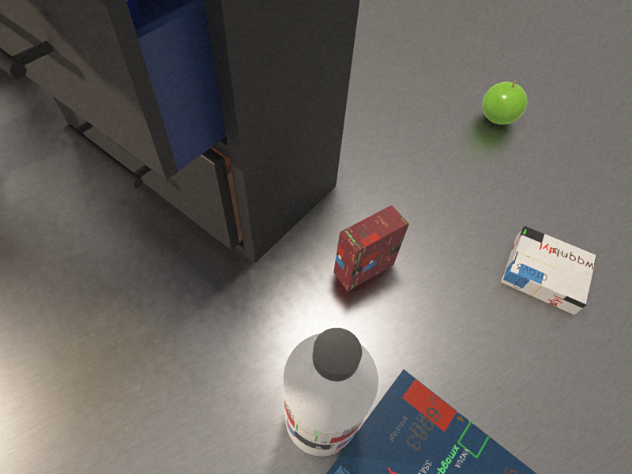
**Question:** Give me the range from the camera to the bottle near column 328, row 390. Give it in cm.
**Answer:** about 28.5 cm

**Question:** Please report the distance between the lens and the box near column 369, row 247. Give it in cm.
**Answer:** about 43.5 cm

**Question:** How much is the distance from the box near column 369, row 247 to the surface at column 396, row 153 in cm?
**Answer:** about 22.9 cm

